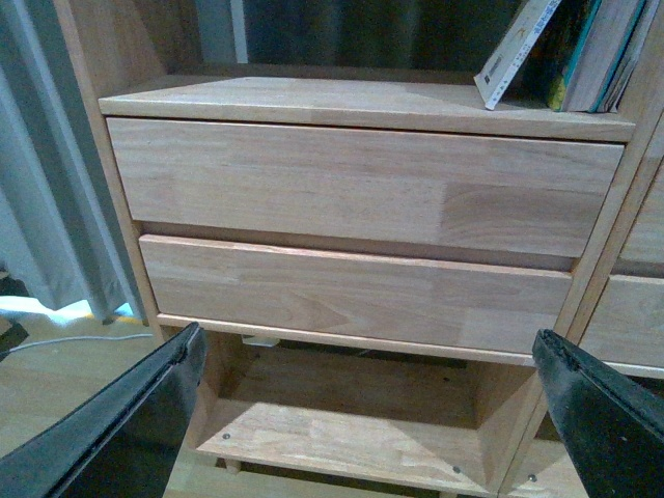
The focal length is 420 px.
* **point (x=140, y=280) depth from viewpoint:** 22.8 in
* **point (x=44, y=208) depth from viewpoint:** 42.3 in
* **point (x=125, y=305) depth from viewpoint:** 50.1 in
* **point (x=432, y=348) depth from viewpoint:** 22.0 in
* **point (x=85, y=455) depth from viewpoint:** 2.4 in
